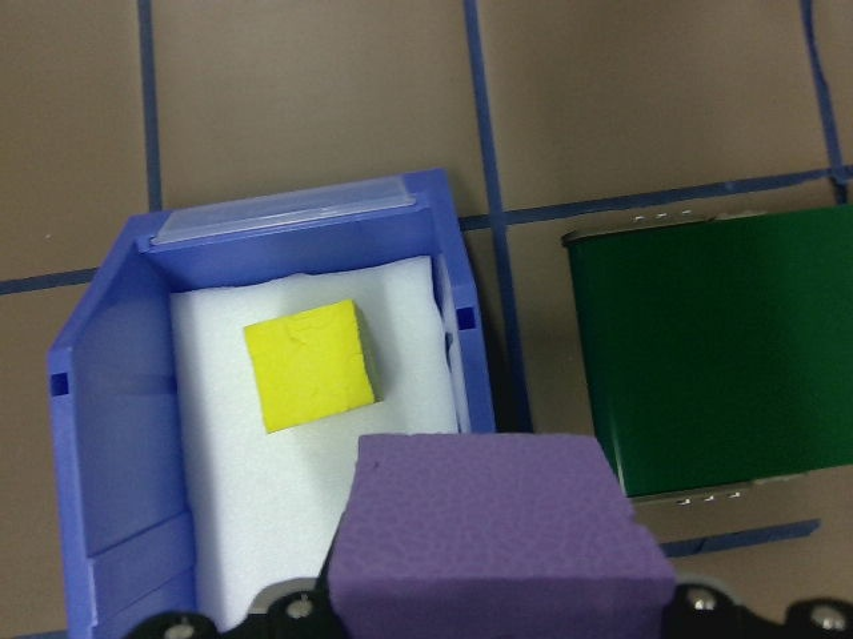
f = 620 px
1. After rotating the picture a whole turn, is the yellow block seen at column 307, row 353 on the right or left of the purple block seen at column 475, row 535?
left
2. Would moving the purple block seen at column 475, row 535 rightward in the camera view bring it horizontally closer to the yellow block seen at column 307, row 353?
no
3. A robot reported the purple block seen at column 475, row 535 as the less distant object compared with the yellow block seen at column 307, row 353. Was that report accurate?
yes
